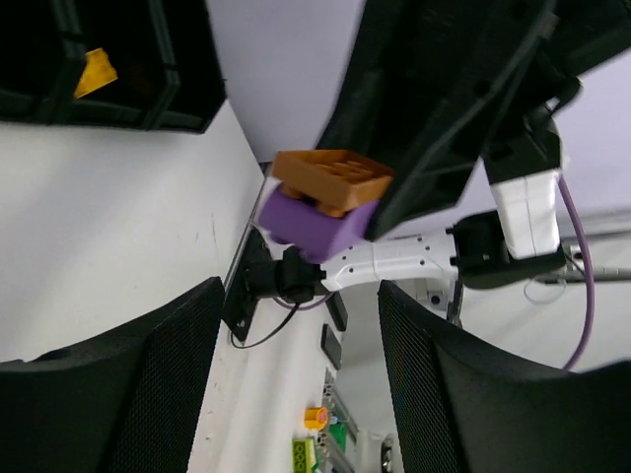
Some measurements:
**Tell me the distance from the viewpoint to the surface at (x=29, y=321). (in centimetres)**
31.1 cm.

**please estimate depth for the surface at (x=354, y=195)
(in centimetres)**
12.7 cm.

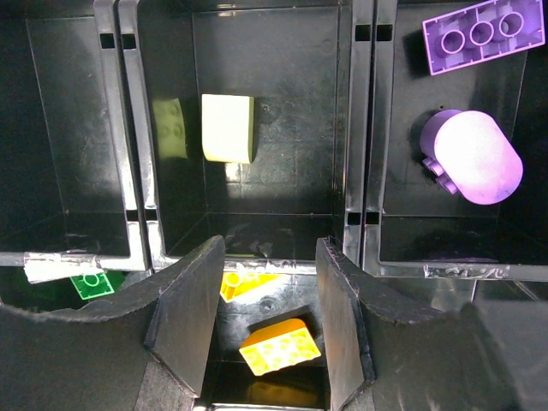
**Tell me the distance from the viewpoint to the surface at (x=175, y=387). (in centimetres)**
8.7 cm.

**please estimate depth for the surface at (x=101, y=15)
(in centimetres)**
15.6 cm.

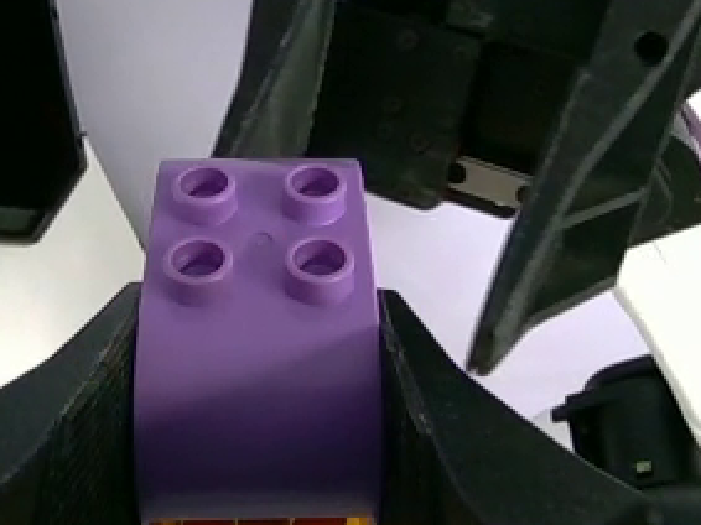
**Tell me the distance from the viewpoint to the surface at (x=575, y=87). (in centimetres)**
21.0 cm.

**please estimate depth for the surface at (x=236, y=219)
(in centimetres)**
14.4 cm.

